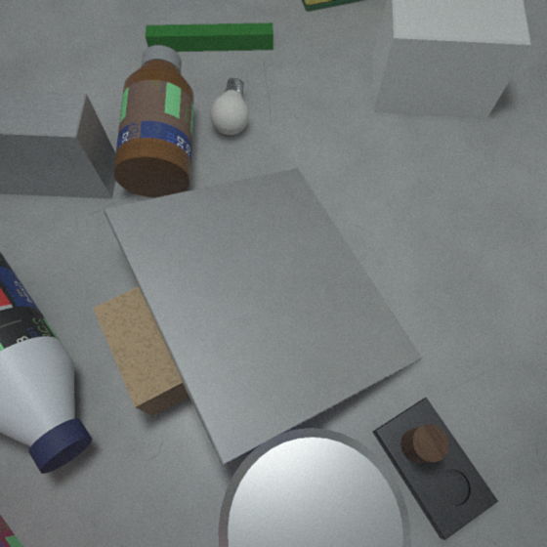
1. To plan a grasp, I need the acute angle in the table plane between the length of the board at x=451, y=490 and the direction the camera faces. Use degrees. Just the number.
31
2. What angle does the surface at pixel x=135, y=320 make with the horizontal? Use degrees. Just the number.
0
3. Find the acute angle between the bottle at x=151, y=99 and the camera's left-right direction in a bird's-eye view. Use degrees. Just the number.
89
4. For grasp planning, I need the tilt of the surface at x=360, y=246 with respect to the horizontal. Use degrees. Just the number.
0
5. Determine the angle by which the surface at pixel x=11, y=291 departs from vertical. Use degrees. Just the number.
30
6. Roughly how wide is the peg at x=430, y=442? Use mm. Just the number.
19
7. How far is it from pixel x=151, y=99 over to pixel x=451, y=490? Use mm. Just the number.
312
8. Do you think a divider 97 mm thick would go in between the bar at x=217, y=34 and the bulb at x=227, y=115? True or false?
False.
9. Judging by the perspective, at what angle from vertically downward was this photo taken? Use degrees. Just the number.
22
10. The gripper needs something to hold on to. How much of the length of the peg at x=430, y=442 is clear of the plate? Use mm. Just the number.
28
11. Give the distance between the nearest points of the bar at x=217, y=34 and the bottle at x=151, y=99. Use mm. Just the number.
36
